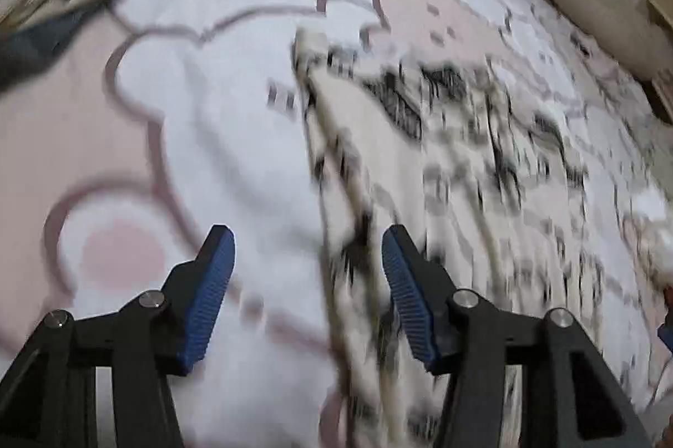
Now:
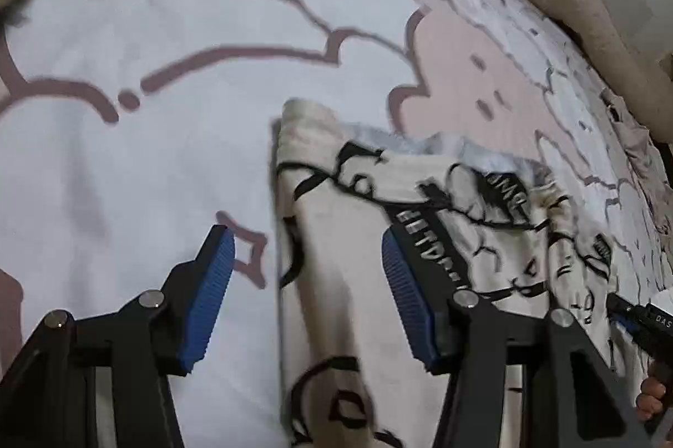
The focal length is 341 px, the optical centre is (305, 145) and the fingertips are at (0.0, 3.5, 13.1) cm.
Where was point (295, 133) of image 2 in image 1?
[303, 46]
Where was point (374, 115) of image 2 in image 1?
[351, 38]
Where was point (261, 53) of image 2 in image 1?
[277, 11]
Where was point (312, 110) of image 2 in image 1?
[312, 34]
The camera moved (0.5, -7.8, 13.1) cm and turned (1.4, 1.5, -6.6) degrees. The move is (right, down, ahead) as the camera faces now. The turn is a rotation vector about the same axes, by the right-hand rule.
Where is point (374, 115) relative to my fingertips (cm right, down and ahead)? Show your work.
In image 1: (351, 38)
Lens distortion: small
With the camera's turn undone = (351, 38) rotated by (-1.4, -1.5, 6.6) degrees = (353, 53)
Shift in y = 53 - 115 = -62 px
Pixels from centre = 53 - 145 = -92 px
Depth = (focal length * move down - pixels from centre * move ahead) / shift = (341 * (-7.8) - (-92) * 13.1) / (-62) = (-2659.8 - (-1205.2)) / (-62) = -1454.6 / (-62) = 23.5 cm
Right of the camera ~ 4.9 cm
Down from the camera ~ -2.1 cm
Offset = (right, down, depth) - fingertips = (4.9, -2.1, 23.5) - (0.0, 3.5, 13.1) = (4.9, -5.6, 10.4) cm
If I closed now, would that point be between the fingertips? no
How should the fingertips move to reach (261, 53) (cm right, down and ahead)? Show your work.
In image 1: (277, 11)
Lens distortion: too large to triangulate
Depth ~ 21.4 cm
Right of the camera = (x - centre x) * depth / focal length = (261 - 305) * 21.4 / 341 = -2.8 cm
Down from the camera = (y - centre y) * depth / focal length = (53 - 145) * 21.4 / 341 = -5.8 cm
Offset = (right, down, depth) - fingertips = (-2.8, -5.8, 21.4) - (0.0, 3.5, 13.1) = (-2.8, -9.3, 8.3) cm
If I closed now, would that point be between the fingertips? no
